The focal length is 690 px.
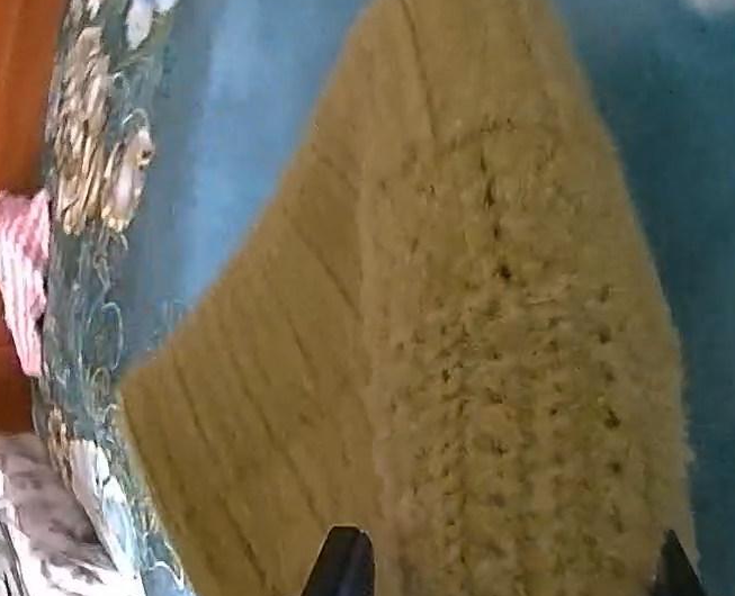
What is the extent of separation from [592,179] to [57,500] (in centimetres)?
73.0

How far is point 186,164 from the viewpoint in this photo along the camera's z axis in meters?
0.42

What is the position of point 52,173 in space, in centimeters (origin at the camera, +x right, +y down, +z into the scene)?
(-36.5, -14.6, 72.7)

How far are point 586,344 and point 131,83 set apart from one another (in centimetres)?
51.6

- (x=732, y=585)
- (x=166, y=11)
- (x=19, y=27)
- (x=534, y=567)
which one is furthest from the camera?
(x=19, y=27)

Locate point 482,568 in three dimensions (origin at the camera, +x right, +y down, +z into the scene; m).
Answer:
(0.016, 0.040, 0.095)

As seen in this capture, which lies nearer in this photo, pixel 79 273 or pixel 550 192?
pixel 550 192

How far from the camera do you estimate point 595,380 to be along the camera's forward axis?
0.10 m

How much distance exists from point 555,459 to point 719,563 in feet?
0.29

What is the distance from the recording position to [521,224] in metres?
0.11

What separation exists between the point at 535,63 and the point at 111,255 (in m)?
0.49

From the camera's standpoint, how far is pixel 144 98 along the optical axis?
49.7cm

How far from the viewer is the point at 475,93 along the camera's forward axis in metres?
0.12

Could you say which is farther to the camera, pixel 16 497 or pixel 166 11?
pixel 16 497

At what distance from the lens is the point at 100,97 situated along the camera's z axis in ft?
1.94

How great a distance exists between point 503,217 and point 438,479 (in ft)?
0.14

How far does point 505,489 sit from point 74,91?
0.71m

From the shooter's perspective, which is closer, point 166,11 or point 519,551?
point 519,551

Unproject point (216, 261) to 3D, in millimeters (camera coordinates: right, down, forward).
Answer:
(-86, -21, 386)

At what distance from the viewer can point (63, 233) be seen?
67.7cm

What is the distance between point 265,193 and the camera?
1.111ft

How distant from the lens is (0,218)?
76.0 centimetres

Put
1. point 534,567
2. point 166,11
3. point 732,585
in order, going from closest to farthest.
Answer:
1. point 534,567
2. point 732,585
3. point 166,11
